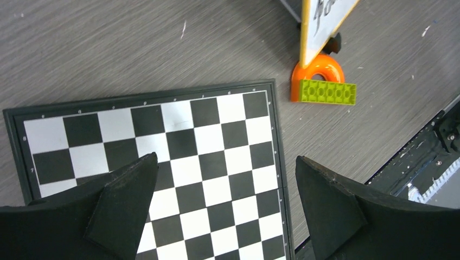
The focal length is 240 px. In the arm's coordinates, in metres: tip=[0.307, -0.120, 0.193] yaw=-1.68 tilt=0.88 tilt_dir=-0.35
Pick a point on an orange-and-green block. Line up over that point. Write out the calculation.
Orange-and-green block: at (318, 91)
Where the gripper would land: (193, 142)
Gap right in the image ≈ 0.182 m
Gap up in the image ≈ 0.070 m
Image right, in the arm's axes = (cos(yaw), sin(yaw)) = (cos(-1.68), sin(-1.68)) = (-0.109, -0.994)
Image up, in the arm's axes = (-sin(yaw), cos(yaw)) = (0.994, -0.109)
Move = gap right × image right + gap up × image up = 0.182 × (-0.109, -0.994) + 0.070 × (0.994, -0.109) = (0.050, -0.189) m
New position = tip + move = (0.307, -0.120) + (0.050, -0.189) = (0.357, -0.309) m
Length of the move = √(0.050² + (-0.189)²) = 0.196 m
Lined up before moving (within 0.02 m)? 0.196 ≥ 0.02, so no
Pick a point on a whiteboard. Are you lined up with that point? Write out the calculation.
Whiteboard: at (328, 12)
Where the gripper would land: (193, 142)
Gap right in the image ≈ 0.157 m
Gap up in the image ≈ 0.159 m
Image right, in the arm's axes = (cos(yaw), sin(yaw)) = (cos(-1.68), sin(-1.68)) = (-0.109, -0.994)
Image up, in the arm's axes = (-sin(yaw), cos(yaw)) = (0.994, -0.109)
Move = gap right × image right + gap up × image up = 0.157 × (-0.109, -0.994) + 0.159 × (0.994, -0.109) = (0.141, -0.173) m
New position = tip + move = (0.307, -0.120) + (0.141, -0.173) = (0.448, -0.293) m
Length of the move = √(0.141² + (-0.173)²) = 0.223 m
Lined up (within 0.02 m)? 0.223 ≥ 0.02, so no
